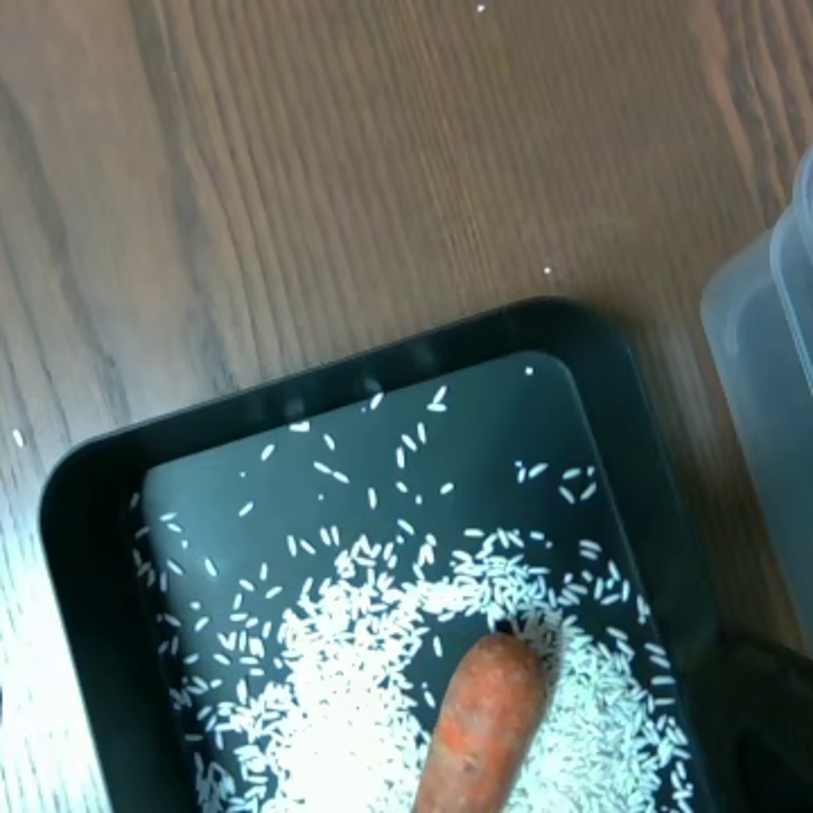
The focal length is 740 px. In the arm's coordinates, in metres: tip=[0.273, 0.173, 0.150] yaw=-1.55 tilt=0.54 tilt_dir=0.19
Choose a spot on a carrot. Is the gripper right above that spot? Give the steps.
Carrot: pixel (477, 726)
Spot straight below the gripper: (377, 540)
Offset right in the image ~ 0.033 m
Offset up in the image ~ -0.052 m
Image right, in the arm's axes = (cos(yaw), sin(yaw)) = (cos(-1.55), sin(-1.55)) = (0.021, -1.000)
Image up, in the arm's axes = (-sin(yaw), cos(yaw)) = (1.000, 0.021)
Move = offset right * image right + offset up * image up = 0.033 * (0.021, -1.000) + (-0.052) * (1.000, 0.021) = (-0.051, -0.034) m
Target = tip + move = (0.273, 0.173) + (-0.051, -0.034) = (0.222, 0.139) m
Length of the move = sqrt((-0.051)**2 + (-0.034)**2) = 0.061 m
Lined up (within 0.02 m)? 0.061 >= 0.02, so no
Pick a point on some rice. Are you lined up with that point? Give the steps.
Rice: pixel (330, 658)
Spot straight below the gripper: (377, 540)
Offset right in the image ~ -0.015 m
Offset up in the image ~ -0.041 m
Image right, in the arm's axes = (cos(yaw), sin(yaw)) = (cos(-1.55), sin(-1.55)) = (0.021, -1.000)
Image up, in the arm's axes = (-sin(yaw), cos(yaw)) = (1.000, 0.021)
Move = offset right * image right + offset up * image up = -0.015 * (0.021, -1.000) + (-0.041) * (1.000, 0.021) = (-0.041, 0.014) m
Target = tip + move = (0.273, 0.173) + (-0.041, 0.014) = (0.232, 0.187) m
Length of the move = sqrt((-0.041)**2 + 0.014**2) = 0.043 m
Lined up (within 0.02 m)? 0.043 >= 0.02, so no
